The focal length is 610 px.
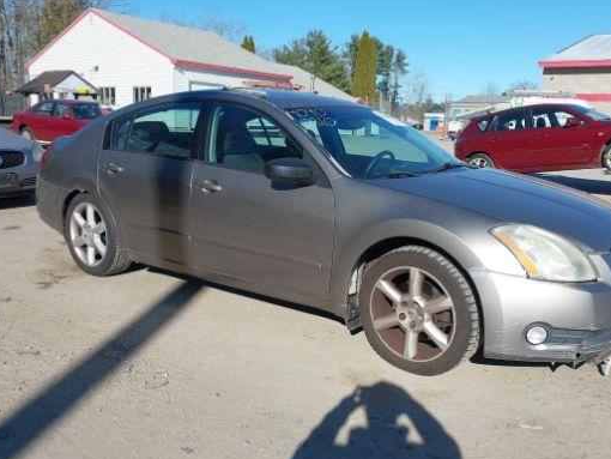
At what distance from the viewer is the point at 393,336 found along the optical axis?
11.8ft

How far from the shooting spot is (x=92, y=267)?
5240mm

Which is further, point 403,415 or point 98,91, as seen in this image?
point 98,91

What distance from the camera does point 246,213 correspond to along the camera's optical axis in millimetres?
4060

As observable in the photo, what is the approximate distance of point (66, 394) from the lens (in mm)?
3239

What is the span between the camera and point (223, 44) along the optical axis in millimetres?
39686

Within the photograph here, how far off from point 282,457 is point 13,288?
129 inches

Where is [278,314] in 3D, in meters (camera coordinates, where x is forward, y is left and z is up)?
(4.44, 0.19, -0.62)

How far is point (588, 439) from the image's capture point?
2.85 metres

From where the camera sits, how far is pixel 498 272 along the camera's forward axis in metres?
3.11

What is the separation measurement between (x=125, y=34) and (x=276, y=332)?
108 feet

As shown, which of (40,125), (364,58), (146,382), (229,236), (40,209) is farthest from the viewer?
(364,58)

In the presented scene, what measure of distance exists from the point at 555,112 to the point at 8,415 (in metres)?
11.3

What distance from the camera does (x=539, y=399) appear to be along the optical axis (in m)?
3.22

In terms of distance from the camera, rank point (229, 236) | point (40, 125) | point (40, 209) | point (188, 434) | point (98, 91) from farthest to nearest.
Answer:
point (98, 91) > point (40, 125) > point (40, 209) > point (229, 236) > point (188, 434)

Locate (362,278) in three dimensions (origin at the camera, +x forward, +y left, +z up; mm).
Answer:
(3671, -344, -297)

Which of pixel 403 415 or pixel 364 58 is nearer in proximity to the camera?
pixel 403 415

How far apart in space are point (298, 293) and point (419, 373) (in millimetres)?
931

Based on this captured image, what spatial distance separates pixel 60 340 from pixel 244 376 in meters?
1.31

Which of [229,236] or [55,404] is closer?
[55,404]

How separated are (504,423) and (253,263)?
1.88 meters

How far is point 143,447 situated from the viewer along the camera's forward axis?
2761mm

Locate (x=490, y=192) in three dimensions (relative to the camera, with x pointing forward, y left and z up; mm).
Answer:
(3683, -1127, 226)
